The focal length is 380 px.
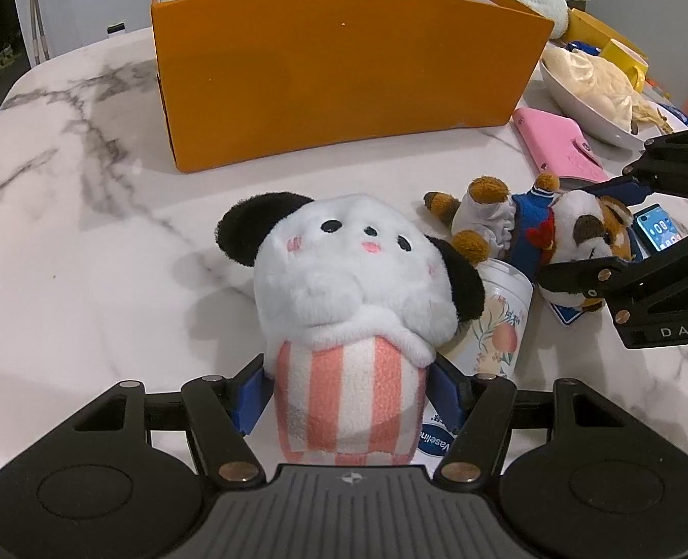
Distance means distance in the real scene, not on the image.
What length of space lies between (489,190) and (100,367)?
20.9cm

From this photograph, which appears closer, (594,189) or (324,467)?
(324,467)

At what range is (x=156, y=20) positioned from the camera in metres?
0.133

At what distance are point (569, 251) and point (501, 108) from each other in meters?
0.178

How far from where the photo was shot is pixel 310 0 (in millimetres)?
157

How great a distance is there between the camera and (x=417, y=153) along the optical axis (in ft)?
0.870

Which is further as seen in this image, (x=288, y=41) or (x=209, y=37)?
(x=288, y=41)

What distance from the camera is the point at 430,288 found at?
127 millimetres

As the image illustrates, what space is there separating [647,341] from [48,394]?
27.2 cm

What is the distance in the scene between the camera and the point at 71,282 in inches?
6.83

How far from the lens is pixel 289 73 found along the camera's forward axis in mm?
192

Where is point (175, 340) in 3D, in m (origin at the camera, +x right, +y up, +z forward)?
(-0.081, -0.029, 0.167)

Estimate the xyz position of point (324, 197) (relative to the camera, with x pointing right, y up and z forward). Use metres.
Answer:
(-0.012, 0.050, 0.228)

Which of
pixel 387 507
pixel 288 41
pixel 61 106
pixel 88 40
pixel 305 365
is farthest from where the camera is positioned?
pixel 88 40

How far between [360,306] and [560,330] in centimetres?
15.0

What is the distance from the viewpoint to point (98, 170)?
0.721ft

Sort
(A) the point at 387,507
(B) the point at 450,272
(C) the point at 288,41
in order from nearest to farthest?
(A) the point at 387,507, (B) the point at 450,272, (C) the point at 288,41

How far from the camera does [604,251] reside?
6.56 inches

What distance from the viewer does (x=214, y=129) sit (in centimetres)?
20.4

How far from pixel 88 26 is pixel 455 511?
6.260 feet

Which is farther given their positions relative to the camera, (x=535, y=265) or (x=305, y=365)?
(x=535, y=265)

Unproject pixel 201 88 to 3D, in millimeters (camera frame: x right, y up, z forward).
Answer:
(-78, 104, 177)

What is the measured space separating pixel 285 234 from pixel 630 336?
0.144 metres
